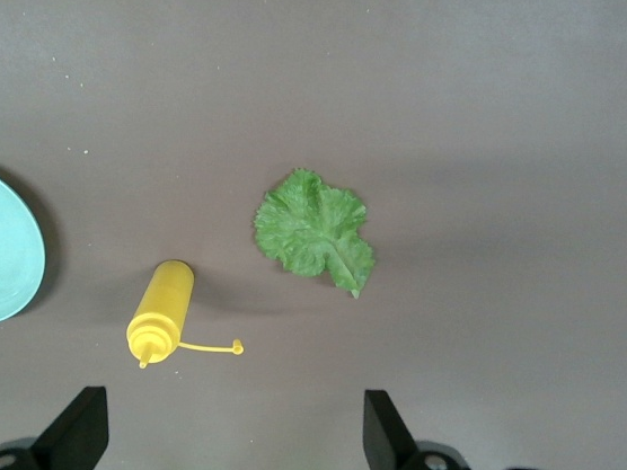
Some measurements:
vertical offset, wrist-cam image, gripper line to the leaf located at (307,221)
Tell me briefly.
4.3 cm up in the tool frame.
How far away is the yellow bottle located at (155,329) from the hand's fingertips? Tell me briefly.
About 23.0 cm.
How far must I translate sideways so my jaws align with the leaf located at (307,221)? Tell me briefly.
For the leaf located at (307,221): 5.7 cm right.
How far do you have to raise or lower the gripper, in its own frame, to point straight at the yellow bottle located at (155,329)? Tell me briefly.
Move 4.1 cm down.
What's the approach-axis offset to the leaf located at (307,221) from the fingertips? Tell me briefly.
33.5 cm in the pointing direction.
